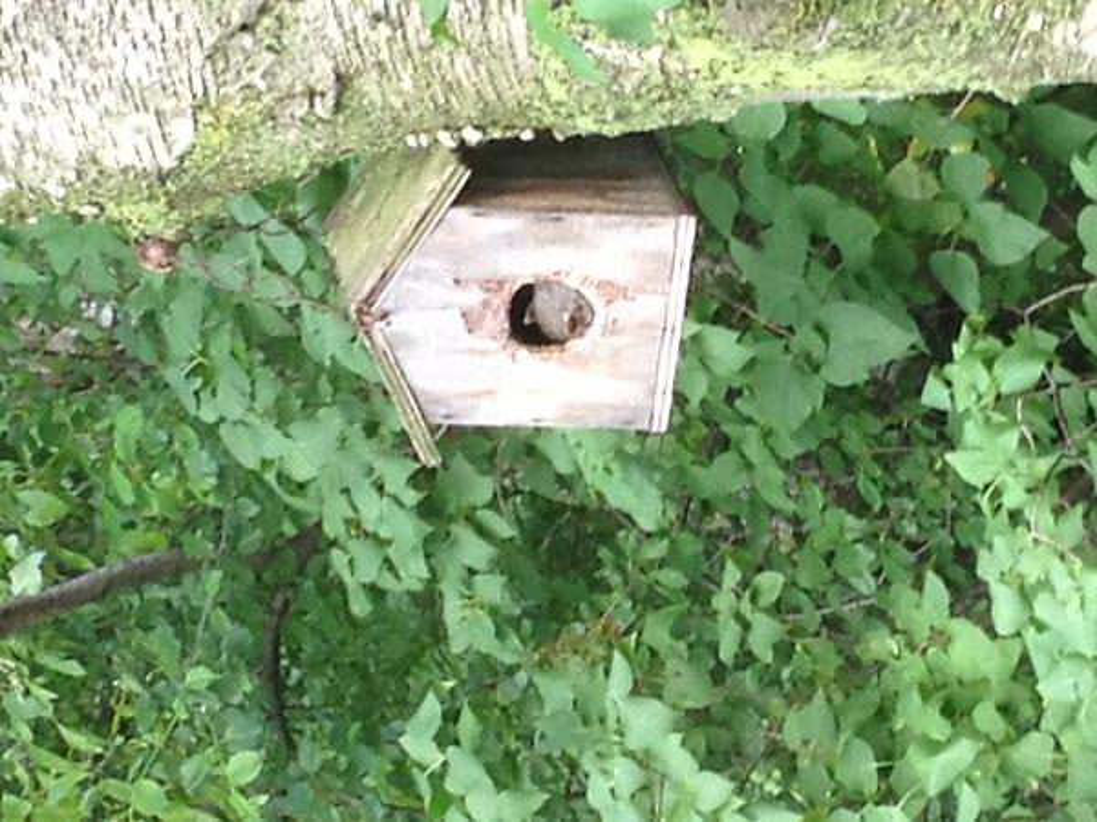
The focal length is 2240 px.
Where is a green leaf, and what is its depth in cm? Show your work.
Location: (860, 340)
Edge pixels: (827, 349), (915, 331)
Size in the image = √((915 − 827)² + (349 − 331)²) = 90 px
Real size ≈ 6.1 cm
Distance = focal length × real size ÷ size in the image = 2240 × 6.1 ÷ 90 = 151.8 cm
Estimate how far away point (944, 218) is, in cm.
154.7
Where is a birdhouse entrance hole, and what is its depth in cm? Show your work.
Location: (547, 313)
Edge pixels: (507, 316), (593, 311)
Size in the image = √((593 − 507)² + (316 − 311)²) = 86 px
Real size ≈ 5.5 cm
Distance = focal length × real size ÷ size in the image = 2240 × 5.5 ÷ 86 = 143.3 cm
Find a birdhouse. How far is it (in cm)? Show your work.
Location: (518, 284)
Edge pixels: (335, 262), (682, 302)
Size in the image = √((682 − 335)² + (302 − 262)²) = 349 px
Real size ≈ 21.1 cm
Distance = focal length × real size ÷ size in the image = 2240 × 21.1 ÷ 349 = 135.4 cm
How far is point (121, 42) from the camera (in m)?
1.044
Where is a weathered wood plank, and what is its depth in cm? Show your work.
Location: (390, 214)
Edge pixels: (339, 278), (445, 148)
Size in the image = √((445 − 339)² + (278 − 148)²) = 168 px
Real size ≈ 9.9 cm
Distance = focal length × real size ÷ size in the image = 2240 × 9.9 ÷ 168 = 132.0 cm
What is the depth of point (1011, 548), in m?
1.383
